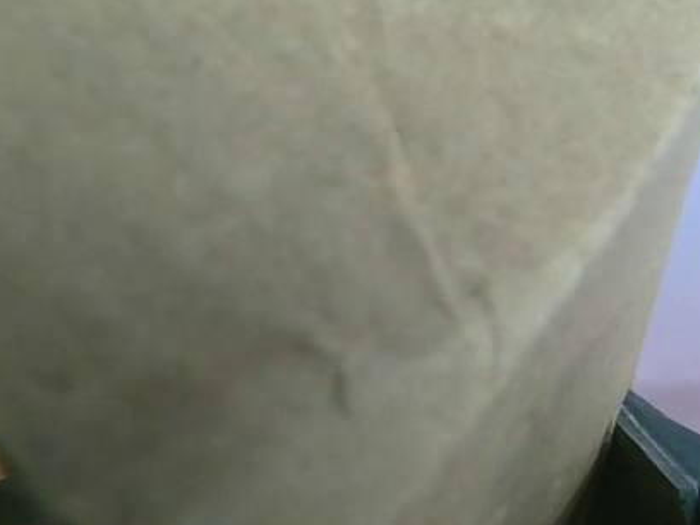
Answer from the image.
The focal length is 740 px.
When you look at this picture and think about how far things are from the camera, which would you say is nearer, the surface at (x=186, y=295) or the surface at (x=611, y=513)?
the surface at (x=186, y=295)
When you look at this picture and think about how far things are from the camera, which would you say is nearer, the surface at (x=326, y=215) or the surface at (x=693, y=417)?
the surface at (x=326, y=215)
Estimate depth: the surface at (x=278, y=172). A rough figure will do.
~3 inches
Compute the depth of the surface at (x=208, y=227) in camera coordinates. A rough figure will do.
~3 inches
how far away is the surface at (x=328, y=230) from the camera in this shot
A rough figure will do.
~3 inches
